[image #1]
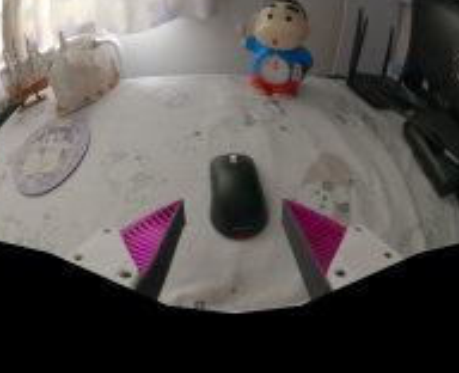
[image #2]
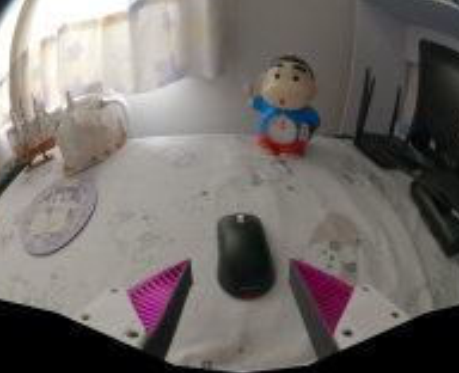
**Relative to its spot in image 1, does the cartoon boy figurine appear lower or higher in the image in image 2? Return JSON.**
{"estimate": "lower"}

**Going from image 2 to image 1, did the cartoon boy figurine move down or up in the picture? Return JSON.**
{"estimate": "up"}

